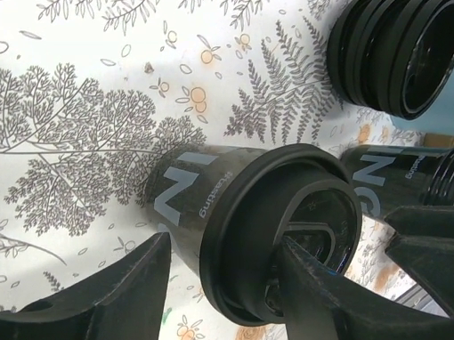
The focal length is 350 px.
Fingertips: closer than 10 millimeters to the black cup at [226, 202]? No
